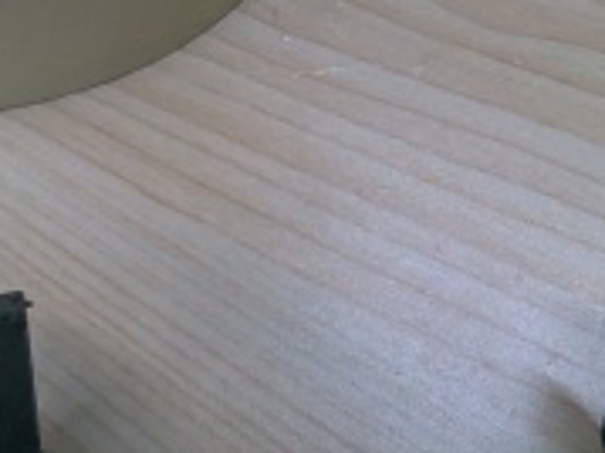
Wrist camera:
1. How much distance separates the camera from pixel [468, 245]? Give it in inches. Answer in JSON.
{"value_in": 4.7}
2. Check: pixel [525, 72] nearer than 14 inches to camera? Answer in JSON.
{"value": true}
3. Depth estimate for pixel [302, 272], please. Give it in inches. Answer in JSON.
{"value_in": 4.5}
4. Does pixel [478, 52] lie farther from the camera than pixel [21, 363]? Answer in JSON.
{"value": true}
